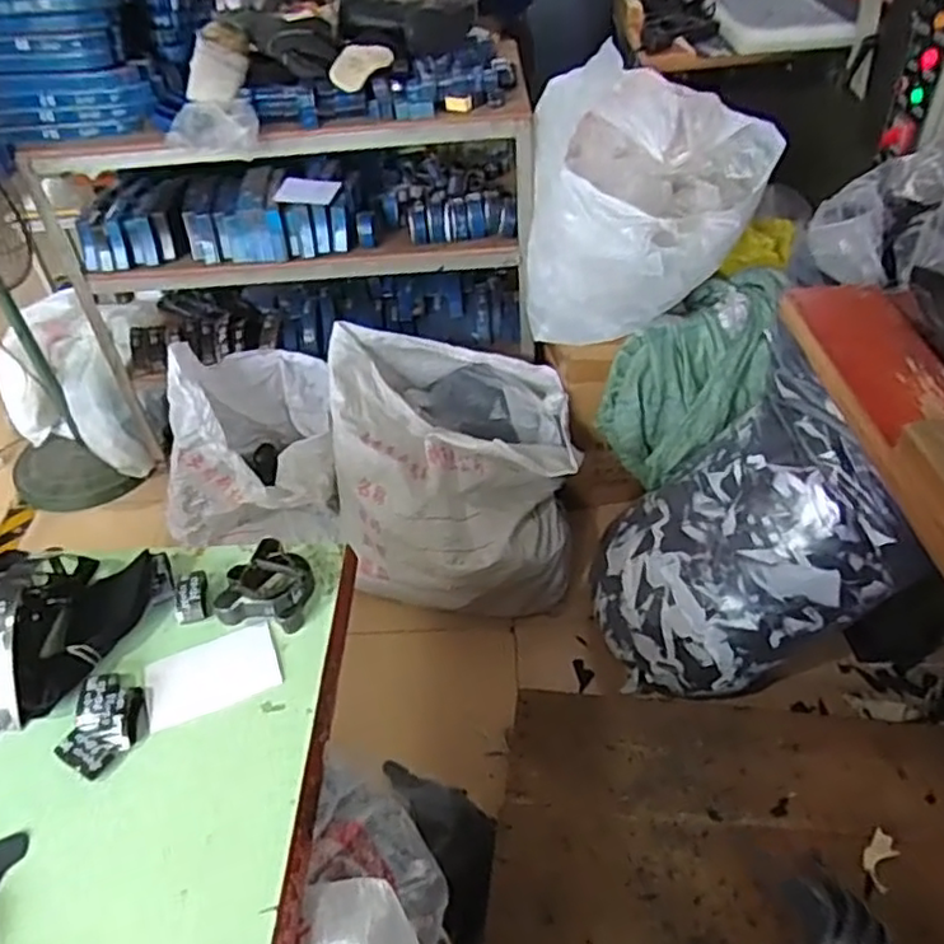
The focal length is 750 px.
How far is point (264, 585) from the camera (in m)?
0.952
